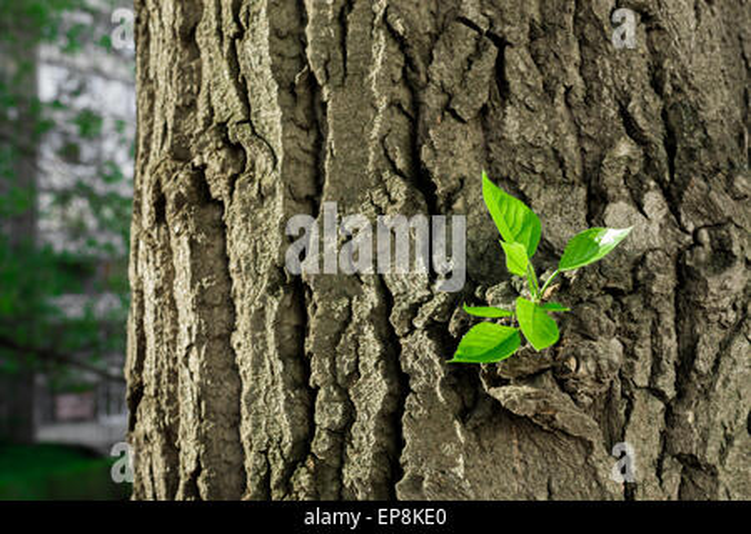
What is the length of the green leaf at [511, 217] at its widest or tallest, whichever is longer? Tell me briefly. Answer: Maybe 63 millimeters.
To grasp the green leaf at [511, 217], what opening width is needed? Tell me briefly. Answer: About 25 millimeters, judging by the image.
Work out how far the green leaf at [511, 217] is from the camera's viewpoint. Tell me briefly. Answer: Approximately 661 millimeters.
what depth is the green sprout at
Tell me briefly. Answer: Roughly 650 millimeters.
